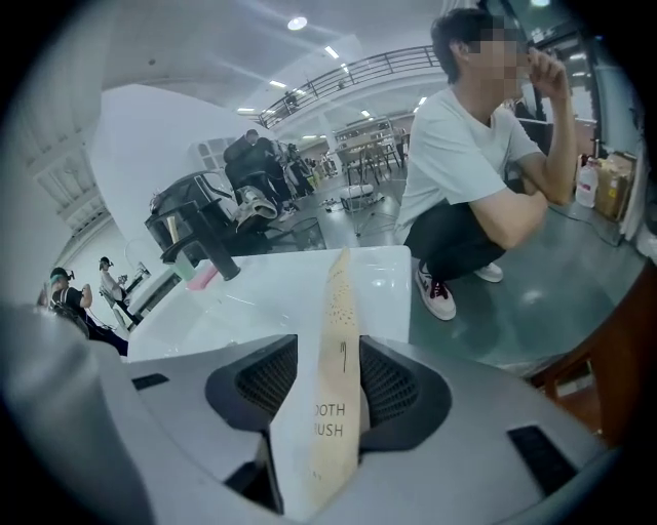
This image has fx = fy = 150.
what depth is the spot at pixel (x=402, y=186) at
Tell me briefly. Approximately 2.10 m.
Depth to the spot at pixel (x=235, y=198), please. Tell me briefly. 1.38 m from the camera.
Which is the closer of the two, the spot at pixel (x=433, y=277) or the spot at pixel (x=353, y=241)? Tell me briefly. The spot at pixel (x=433, y=277) sits closer.
Is the spot at pixel (x=250, y=242) further away from the camera than the spot at pixel (x=415, y=202)? yep
